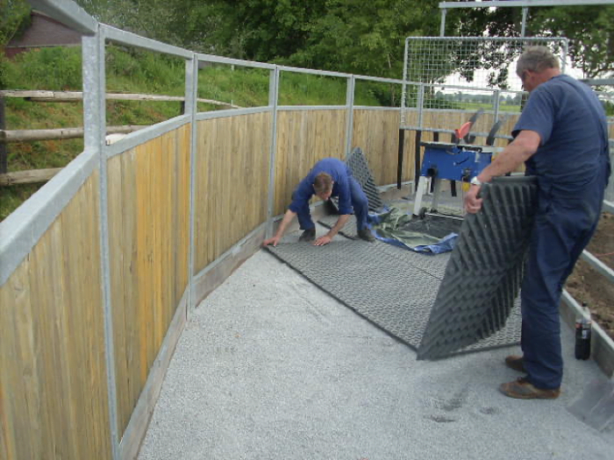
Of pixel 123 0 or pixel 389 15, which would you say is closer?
pixel 389 15

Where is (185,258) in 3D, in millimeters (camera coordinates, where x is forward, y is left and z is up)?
(4352, 859, -205)

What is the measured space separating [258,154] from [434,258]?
2.28 m

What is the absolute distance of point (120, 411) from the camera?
2.50 meters

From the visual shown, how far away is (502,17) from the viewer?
23469 mm

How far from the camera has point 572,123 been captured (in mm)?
3492

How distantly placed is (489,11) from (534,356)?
22.2 m

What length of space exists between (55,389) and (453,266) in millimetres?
2805

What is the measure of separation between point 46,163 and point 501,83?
7667mm

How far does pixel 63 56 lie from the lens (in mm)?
11094

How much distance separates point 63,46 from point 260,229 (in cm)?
726

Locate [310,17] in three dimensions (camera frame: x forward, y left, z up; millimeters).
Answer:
(21734, -139, 7528)

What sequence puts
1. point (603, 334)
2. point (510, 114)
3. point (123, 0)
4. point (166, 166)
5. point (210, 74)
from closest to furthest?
point (166, 166) → point (603, 334) → point (510, 114) → point (210, 74) → point (123, 0)

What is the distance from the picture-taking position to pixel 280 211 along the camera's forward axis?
722 centimetres

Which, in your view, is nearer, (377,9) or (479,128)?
(479,128)

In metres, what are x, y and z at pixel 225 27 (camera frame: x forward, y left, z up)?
(23.09, 3.04, 7.60)

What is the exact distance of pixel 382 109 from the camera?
31.7ft

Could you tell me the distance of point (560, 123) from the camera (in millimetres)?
3508

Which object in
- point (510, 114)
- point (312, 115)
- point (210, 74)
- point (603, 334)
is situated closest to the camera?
point (603, 334)

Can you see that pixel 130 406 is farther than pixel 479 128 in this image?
No

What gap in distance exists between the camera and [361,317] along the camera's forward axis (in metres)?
4.90

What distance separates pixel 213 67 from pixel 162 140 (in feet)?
49.8

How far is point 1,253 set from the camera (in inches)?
39.9
